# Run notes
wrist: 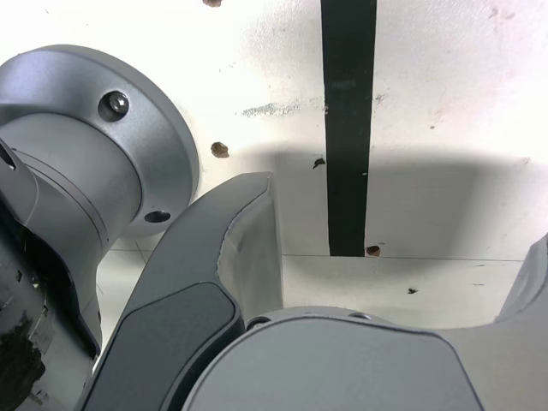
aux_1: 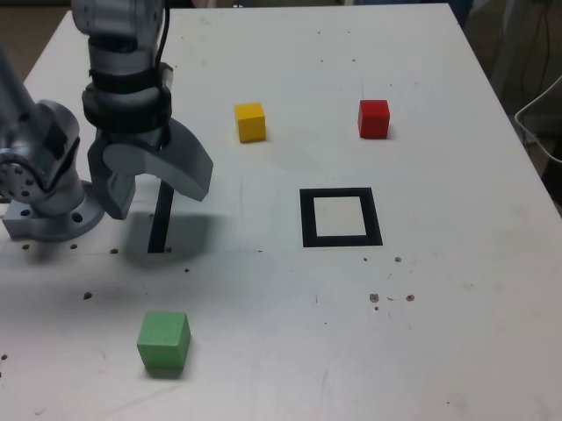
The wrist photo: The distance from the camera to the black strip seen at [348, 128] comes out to 0.150 metres.
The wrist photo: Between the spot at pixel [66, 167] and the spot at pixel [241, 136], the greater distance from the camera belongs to the spot at pixel [241, 136].
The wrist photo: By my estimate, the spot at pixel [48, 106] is 0.138 metres from the camera.
